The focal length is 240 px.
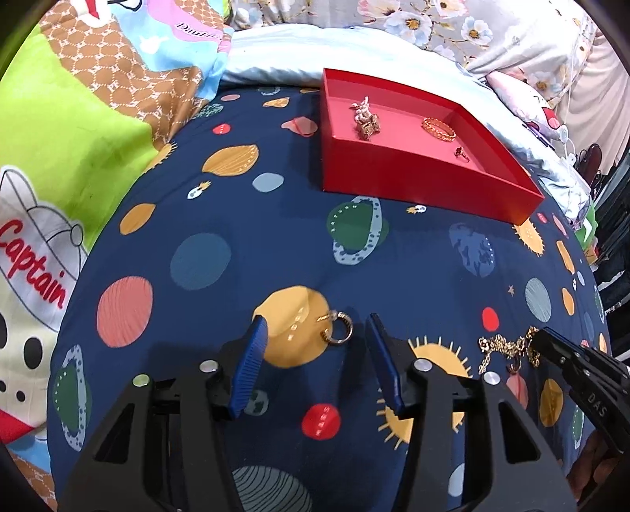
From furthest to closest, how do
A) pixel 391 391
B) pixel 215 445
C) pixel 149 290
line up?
pixel 149 290
pixel 391 391
pixel 215 445

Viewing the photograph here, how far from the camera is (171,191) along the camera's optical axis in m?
0.17

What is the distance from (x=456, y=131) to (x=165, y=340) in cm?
46.2

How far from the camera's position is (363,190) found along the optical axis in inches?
7.30

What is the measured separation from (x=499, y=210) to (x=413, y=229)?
4.50 inches

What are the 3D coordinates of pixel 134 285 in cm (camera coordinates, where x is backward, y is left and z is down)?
(-12.3, 11.7, 1.9)

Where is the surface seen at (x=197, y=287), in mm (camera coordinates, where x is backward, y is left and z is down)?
(-130, 70, 19)

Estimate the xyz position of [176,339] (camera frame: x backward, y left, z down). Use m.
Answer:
(-0.111, 0.076, 0.046)

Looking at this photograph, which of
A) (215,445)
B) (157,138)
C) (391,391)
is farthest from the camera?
(157,138)

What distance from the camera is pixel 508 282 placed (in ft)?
0.54

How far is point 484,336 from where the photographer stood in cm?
13.5

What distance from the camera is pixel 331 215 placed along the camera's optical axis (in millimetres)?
174

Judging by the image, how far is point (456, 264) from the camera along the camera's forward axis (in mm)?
164

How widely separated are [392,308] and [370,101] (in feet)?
1.08

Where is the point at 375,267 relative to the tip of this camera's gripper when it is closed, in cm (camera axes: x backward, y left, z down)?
(-2.4, -3.9, -2.7)

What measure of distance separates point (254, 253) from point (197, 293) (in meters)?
0.04

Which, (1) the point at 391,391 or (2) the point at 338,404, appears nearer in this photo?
(1) the point at 391,391

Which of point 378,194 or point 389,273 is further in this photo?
point 378,194

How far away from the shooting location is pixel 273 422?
0.10 metres

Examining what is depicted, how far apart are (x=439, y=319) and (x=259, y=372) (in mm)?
114

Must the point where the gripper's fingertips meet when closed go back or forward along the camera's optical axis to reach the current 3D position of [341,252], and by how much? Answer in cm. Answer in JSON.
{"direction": "forward", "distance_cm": 2.7}

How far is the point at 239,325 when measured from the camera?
122 mm

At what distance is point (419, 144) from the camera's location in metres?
0.27

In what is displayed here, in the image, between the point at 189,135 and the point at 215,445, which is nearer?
the point at 215,445

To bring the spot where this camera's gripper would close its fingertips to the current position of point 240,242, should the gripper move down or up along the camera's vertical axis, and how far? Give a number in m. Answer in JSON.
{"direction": "up", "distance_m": 0.043}

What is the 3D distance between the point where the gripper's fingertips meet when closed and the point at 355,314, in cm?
2.4

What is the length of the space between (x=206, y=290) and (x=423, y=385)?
0.12 metres
